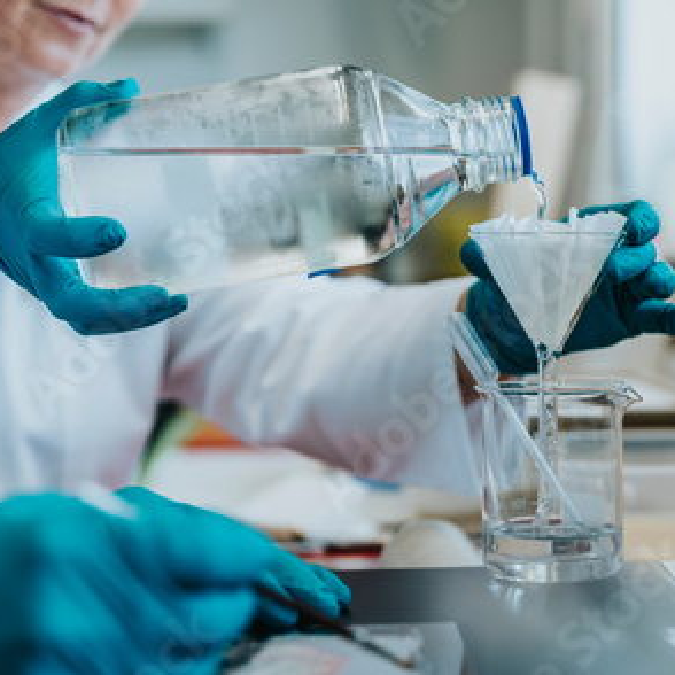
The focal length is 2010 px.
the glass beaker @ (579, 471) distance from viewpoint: 0.97 m
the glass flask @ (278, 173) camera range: 0.97 m
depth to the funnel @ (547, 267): 0.96 m
